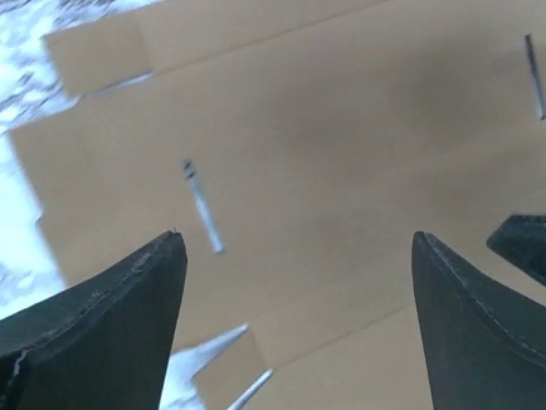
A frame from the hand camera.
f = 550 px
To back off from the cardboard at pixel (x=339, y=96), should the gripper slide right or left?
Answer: left
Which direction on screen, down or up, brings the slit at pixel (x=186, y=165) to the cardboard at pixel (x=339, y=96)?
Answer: up
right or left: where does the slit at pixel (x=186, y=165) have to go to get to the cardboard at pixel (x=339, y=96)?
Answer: right
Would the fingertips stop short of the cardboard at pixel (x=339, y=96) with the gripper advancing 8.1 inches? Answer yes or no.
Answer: no
